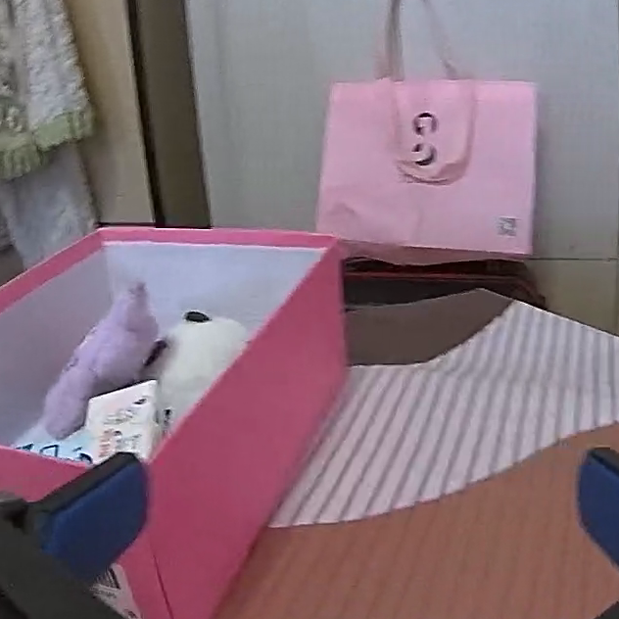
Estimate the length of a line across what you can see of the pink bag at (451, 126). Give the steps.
True size: about 31.4 cm
Opposite edges: (327, 115), (536, 134)
Size in pixels = sqrt((536 - 327)^2 + (134 - 115)^2) = 210 px
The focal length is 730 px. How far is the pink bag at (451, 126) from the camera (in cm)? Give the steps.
Depth = focal length * true size / size in pixels = 730 * 31.4 / 210 = 109.2 cm
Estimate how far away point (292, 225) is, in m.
1.249
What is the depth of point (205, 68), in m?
1.174
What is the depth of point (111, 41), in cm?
129.5
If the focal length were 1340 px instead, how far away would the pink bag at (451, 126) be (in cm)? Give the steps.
Depth = focal length * true size / size in pixels = 1340 * 31.4 / 210 = 200.4 cm
